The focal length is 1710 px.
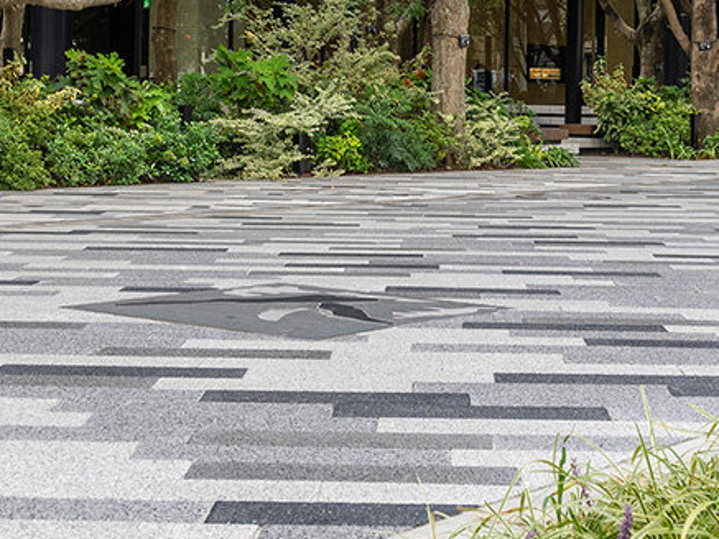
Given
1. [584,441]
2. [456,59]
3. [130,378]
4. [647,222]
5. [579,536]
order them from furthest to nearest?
[456,59] > [647,222] > [130,378] > [584,441] > [579,536]

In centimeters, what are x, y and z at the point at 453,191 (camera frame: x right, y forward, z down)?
(97, 1758, -81)

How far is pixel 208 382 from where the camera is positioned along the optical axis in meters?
6.42

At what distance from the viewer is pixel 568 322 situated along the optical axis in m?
7.94

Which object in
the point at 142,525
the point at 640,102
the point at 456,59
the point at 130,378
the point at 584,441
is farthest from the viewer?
the point at 640,102

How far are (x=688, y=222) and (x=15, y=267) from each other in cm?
601

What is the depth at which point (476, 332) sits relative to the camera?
7601 mm

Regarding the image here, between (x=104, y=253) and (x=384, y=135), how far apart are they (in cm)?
1076

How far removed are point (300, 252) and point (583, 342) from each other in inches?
164

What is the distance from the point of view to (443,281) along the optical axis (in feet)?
31.4

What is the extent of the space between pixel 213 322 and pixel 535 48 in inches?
1112

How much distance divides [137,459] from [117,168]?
1386cm

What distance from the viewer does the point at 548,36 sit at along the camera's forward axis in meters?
35.4

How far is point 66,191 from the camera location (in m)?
17.3

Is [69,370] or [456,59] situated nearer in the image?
[69,370]

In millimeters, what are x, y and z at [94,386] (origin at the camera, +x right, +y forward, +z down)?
(-962, 6306, 429)

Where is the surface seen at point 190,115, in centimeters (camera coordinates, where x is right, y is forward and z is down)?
(-215, 2201, -196)

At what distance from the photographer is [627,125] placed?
27187 millimetres

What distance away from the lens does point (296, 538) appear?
4212mm

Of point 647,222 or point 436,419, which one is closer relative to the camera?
point 436,419

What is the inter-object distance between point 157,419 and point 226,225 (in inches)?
302

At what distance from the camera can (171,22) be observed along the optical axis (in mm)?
25614

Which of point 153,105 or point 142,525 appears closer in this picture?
point 142,525
